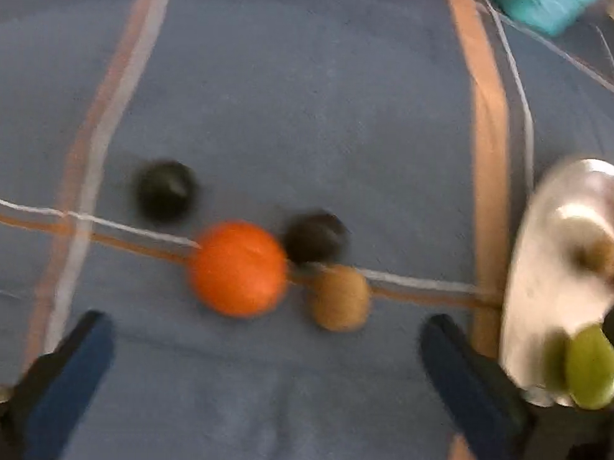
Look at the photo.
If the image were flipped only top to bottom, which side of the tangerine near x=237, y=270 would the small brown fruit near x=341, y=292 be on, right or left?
right
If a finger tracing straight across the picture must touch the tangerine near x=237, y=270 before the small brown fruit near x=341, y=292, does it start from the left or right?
left
